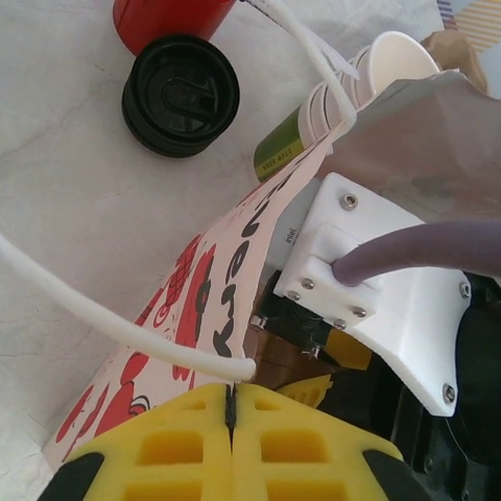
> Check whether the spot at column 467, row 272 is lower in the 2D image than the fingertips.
no
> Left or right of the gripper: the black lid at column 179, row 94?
left
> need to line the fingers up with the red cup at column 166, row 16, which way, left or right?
left
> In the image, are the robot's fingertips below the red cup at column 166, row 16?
yes
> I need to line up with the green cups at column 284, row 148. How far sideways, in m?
right 0.049 metres
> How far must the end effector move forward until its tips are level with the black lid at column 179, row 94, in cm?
about 30.0 centimetres
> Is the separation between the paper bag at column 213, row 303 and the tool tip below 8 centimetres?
yes
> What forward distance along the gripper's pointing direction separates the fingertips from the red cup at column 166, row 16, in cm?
about 30.9 centimetres
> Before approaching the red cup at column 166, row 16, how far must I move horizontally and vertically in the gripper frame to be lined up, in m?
left 0.049 metres, then up 0.099 metres
